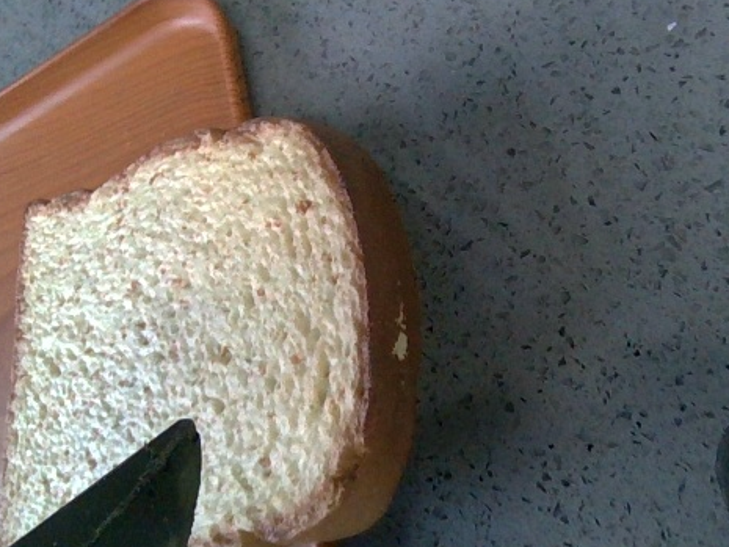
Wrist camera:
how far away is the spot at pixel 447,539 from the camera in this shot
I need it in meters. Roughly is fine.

0.15 m.

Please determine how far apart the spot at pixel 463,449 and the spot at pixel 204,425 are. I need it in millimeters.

62 mm.

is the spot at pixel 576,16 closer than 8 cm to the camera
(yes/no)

No.

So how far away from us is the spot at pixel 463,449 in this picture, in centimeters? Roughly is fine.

15 cm.

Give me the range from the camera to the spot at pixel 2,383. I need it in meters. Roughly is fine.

0.23 m.

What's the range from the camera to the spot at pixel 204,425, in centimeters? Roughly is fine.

14 cm.

